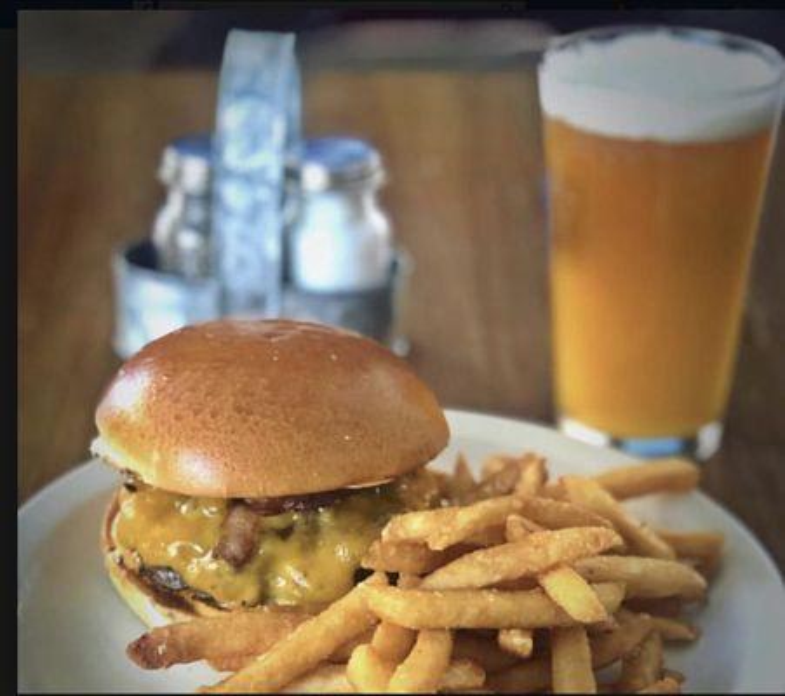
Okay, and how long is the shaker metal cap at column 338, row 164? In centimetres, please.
About 3.4 cm, I think.
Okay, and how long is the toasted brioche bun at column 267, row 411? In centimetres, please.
About 11.0 cm, I think.
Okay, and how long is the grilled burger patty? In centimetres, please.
About 10.1 cm, I think.
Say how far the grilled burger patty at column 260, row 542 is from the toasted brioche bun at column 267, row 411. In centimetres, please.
Around 4.1 cm, point to point.
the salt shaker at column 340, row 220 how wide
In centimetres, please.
About 4.0 cm.
